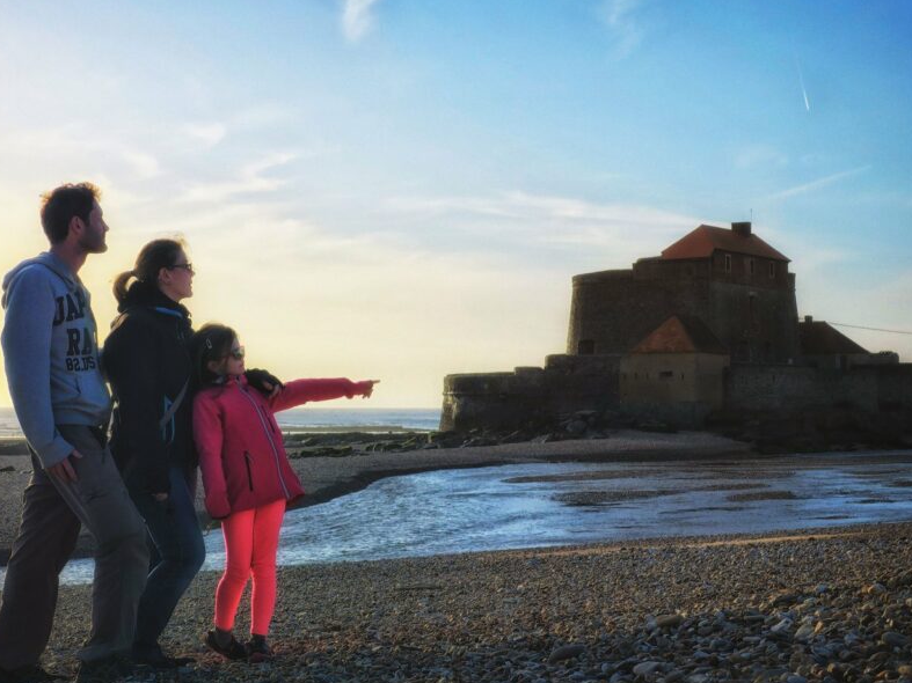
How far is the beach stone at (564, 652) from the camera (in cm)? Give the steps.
Edges: (548, 658), (585, 647)
Physical span: about 15.2 cm
Span in the image = sqrt((585 - 548)^2 + (658 - 647)^2) = 39 px
Focal length: about 1060 px
Depth = focal length * physical span / span in the image = 1060 * 15.2 / 39 = 413.1 cm
